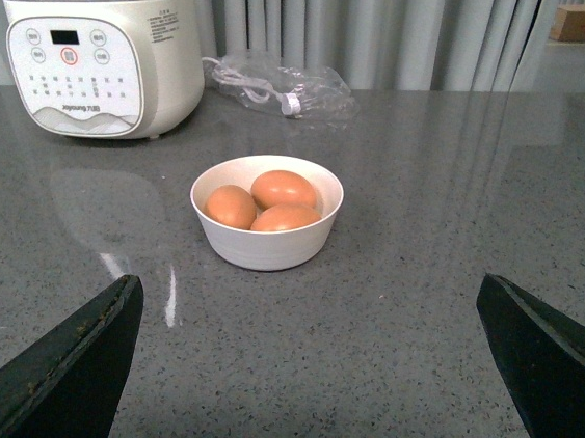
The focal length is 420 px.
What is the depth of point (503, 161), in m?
0.470
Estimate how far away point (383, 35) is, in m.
0.689
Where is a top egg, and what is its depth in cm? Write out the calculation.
Position in the image: (275, 186)
Endpoints: (250, 190), (314, 188)
Apparent size = √((314 − 250)² + (190 − 188)²) = 64 px
Physical size ≈ 5.4 cm
Depth = focal length × physical size ÷ apparent size = 420 × 5.4 ÷ 64 = 35.4 cm
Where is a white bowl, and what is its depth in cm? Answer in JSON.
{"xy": [253, 250], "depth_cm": 28.9}
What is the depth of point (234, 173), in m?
0.361
